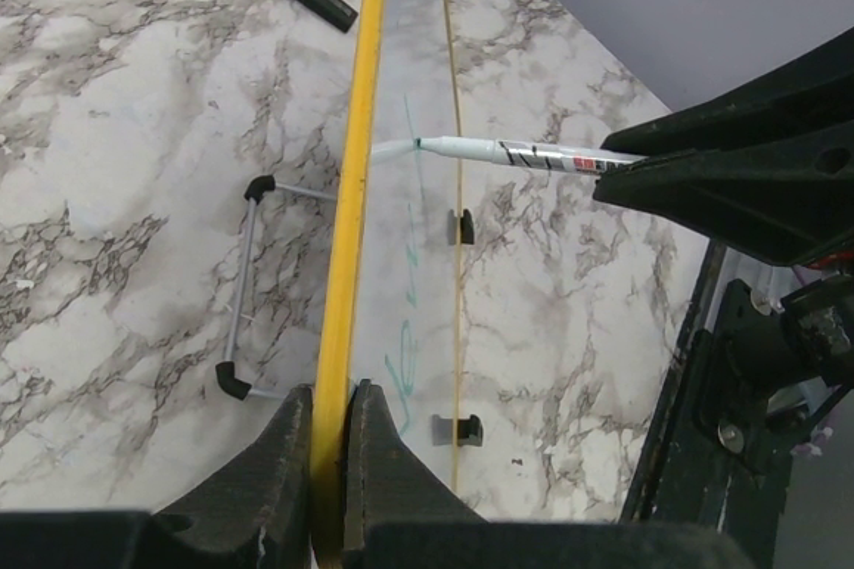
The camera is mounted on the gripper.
Query: Gripper needs to go left or right to reach the marker at column 587, row 161?
A: left B: right
Result: B
Query: After going 23 cm forward, am I still short of the marker at column 587, row 161?
A: No B: Yes
Result: A
